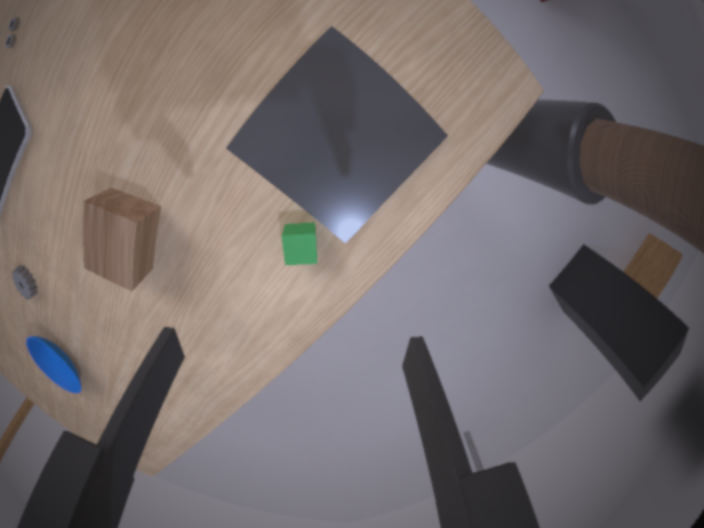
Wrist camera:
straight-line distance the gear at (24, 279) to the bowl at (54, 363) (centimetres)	16.4
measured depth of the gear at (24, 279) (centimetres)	15.8
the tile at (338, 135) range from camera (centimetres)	16.1
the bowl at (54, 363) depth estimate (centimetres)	22.8
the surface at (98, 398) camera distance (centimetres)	27.1
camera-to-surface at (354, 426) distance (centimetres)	189.9
